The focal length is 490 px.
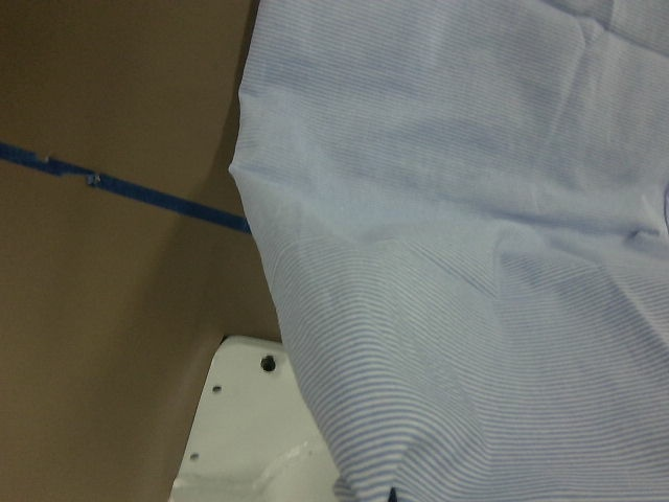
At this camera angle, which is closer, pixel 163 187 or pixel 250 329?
pixel 163 187

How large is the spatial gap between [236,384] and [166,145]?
184 mm

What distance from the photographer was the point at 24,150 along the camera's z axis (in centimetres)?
30.2

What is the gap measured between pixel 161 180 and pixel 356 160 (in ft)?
0.43

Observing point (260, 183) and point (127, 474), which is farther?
point (127, 474)

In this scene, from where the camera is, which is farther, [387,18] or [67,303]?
[67,303]

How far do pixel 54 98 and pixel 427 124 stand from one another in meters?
0.24

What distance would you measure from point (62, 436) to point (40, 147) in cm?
21.5

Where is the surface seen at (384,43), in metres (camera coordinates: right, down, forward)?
(0.032, -0.137, 0.317)

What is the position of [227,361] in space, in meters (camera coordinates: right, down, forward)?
(-0.081, 0.081, 0.367)

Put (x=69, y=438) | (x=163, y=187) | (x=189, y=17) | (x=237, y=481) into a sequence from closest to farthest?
(x=189, y=17)
(x=163, y=187)
(x=69, y=438)
(x=237, y=481)

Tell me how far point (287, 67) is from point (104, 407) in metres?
0.28

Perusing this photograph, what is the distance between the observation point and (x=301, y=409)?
1.291 feet

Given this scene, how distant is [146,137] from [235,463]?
26.2 cm

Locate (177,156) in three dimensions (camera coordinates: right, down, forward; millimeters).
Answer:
(-105, -65, 324)

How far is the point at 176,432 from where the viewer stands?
0.39 metres

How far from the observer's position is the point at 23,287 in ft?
1.07

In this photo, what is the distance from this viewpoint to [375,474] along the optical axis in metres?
0.14

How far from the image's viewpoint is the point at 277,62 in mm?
313

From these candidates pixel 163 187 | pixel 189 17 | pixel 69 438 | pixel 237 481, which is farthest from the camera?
pixel 237 481

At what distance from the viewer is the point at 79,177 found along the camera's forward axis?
31.4 cm

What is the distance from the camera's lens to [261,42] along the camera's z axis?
0.31m

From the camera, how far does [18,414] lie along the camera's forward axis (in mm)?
353
